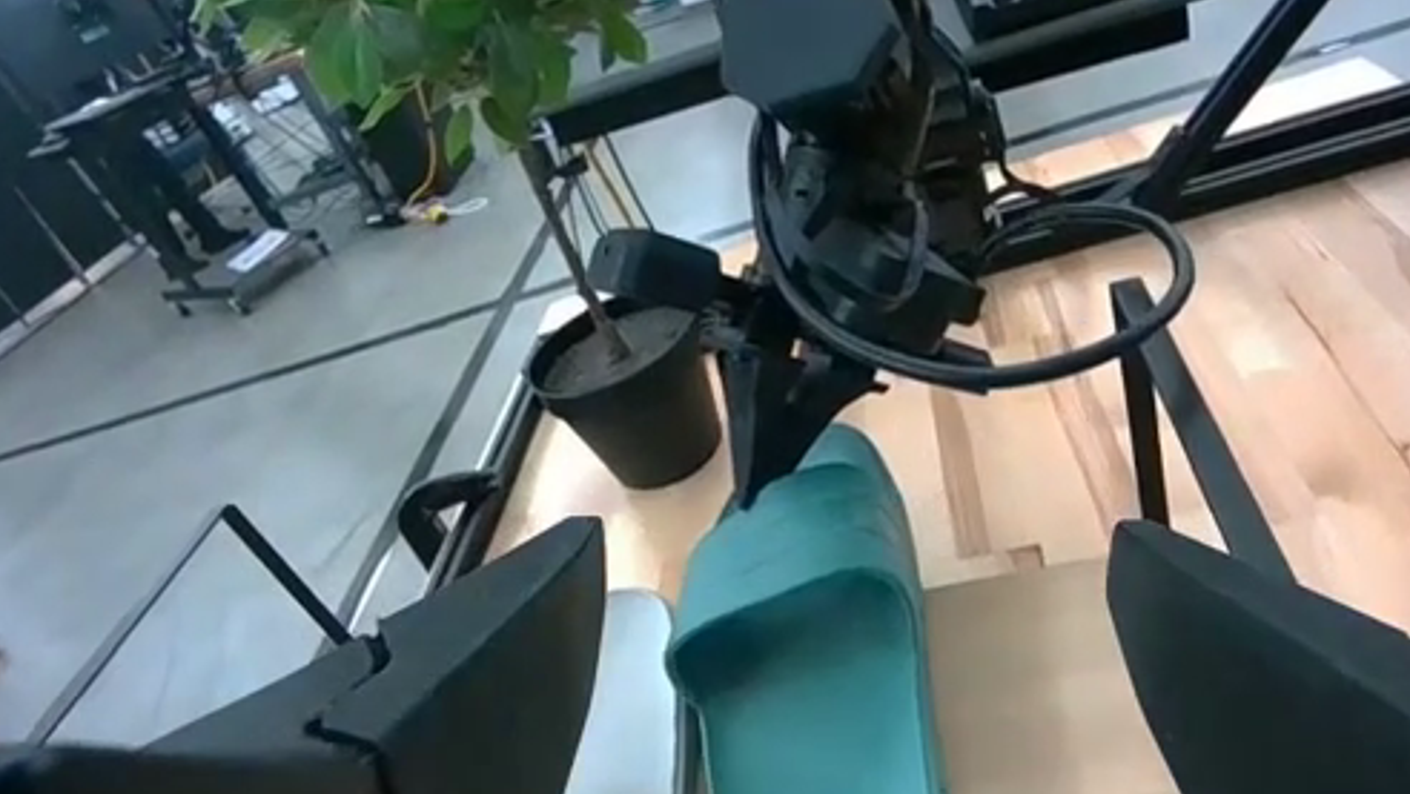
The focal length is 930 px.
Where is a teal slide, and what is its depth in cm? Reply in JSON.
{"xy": [798, 654], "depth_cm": 37.4}
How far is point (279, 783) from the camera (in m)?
0.048
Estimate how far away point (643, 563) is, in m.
0.577
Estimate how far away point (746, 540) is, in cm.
39.2
